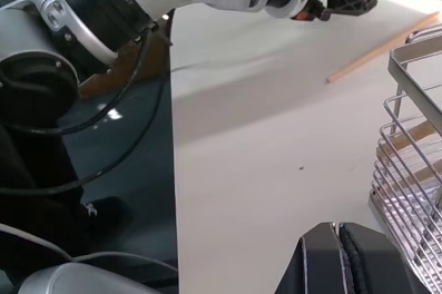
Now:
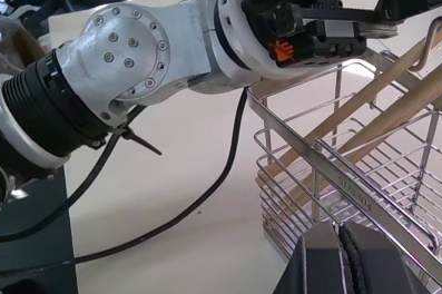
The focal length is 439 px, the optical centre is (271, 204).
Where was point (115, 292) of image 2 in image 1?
[211, 235]
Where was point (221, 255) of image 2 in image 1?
[319, 215]
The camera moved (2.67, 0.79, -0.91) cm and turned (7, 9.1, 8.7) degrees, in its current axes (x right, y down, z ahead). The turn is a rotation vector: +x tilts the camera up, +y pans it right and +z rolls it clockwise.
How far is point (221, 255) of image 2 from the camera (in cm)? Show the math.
Match in image 1: (319, 215)
Lens distortion: small
With the camera's turn undone = (319, 215) rotated by (-7, -9.1, -8.7) degrees = (255, 267)
Parallax in x = 255 − 221 = 34 px
Pixels from centre = 255 − 271 = -16 px
Depth = (focal length × move right − pixels from centre × move ahead) ÷ parallax = (439 × 2.67 − (-16) × (-0.91)) ÷ 34 = (1172.13 − 14.56) ÷ 34 = 1157.57 ÷ 34 = 34.0 cm
